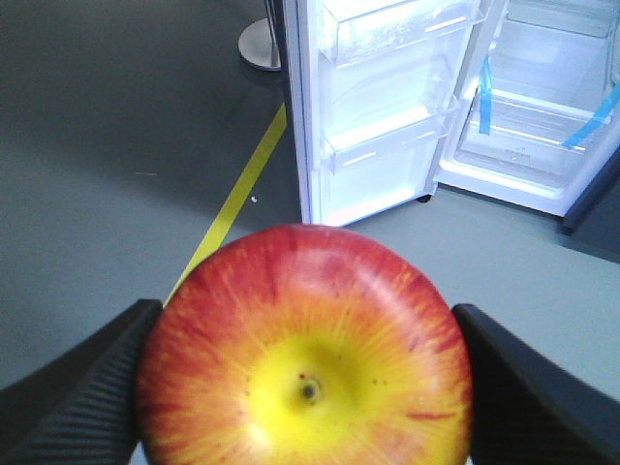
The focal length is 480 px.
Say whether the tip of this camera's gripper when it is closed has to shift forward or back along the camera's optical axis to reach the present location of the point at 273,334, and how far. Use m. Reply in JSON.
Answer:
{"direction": "back", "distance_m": 0.025}

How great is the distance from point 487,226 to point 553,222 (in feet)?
0.584

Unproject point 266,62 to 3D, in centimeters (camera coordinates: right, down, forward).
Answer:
(-14.5, -54.3, 167.8)

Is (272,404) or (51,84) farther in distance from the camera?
(51,84)

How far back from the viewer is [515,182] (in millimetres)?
1292

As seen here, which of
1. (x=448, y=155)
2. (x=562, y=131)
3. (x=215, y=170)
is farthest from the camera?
(x=215, y=170)

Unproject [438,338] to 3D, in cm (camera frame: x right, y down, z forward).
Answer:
(2.7, 2.5, 9.9)

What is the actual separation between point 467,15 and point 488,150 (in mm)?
578

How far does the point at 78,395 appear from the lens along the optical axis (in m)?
0.078

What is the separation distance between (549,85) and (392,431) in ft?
4.993

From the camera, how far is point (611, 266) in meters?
1.241

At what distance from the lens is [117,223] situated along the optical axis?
1.388 m

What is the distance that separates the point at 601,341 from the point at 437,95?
71.5cm

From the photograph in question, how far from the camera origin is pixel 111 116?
162.1 cm

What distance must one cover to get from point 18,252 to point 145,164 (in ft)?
1.405

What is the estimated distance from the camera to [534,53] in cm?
133.7

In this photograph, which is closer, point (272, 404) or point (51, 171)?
point (272, 404)

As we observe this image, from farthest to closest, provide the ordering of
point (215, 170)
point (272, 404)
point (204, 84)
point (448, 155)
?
1. point (204, 84)
2. point (215, 170)
3. point (448, 155)
4. point (272, 404)

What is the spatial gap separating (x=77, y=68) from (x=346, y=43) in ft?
4.706

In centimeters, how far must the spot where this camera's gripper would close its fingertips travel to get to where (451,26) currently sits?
74.8

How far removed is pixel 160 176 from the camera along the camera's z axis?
4.831 ft

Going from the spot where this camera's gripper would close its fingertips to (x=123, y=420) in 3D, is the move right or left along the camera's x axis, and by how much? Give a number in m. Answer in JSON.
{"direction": "left", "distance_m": 0.038}

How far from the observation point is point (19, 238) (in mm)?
1378

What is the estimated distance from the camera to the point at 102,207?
1.420m

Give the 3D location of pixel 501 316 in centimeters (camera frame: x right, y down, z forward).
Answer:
(47.5, 24.4, 118.5)

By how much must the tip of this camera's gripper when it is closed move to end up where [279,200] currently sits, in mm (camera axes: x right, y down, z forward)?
(-84, -81, 1278)

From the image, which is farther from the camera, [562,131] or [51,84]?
[51,84]
